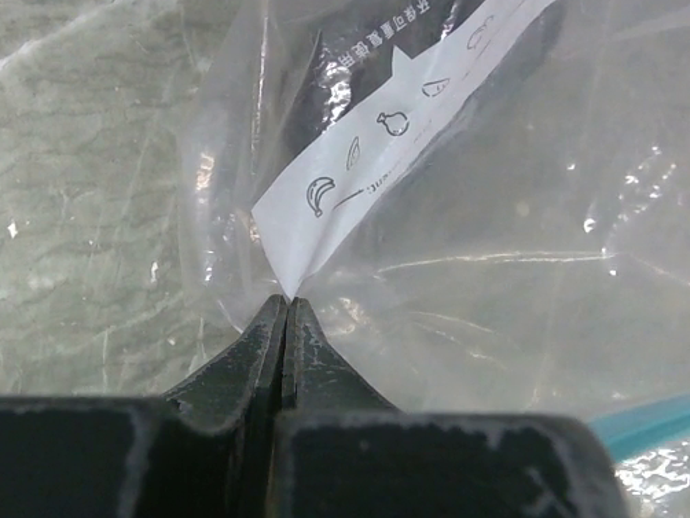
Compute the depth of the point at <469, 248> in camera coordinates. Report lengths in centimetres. Depth: 24.8 centimetres.
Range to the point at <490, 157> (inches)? Roughly 9.9 inches.
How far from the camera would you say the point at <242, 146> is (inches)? Roughly 8.0 inches.
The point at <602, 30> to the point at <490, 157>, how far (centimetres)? About 10.3 centimetres, straight-line.
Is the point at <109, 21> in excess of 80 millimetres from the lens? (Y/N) Y
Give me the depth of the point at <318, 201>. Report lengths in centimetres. Roughly 19.2 centimetres from the viewpoint.
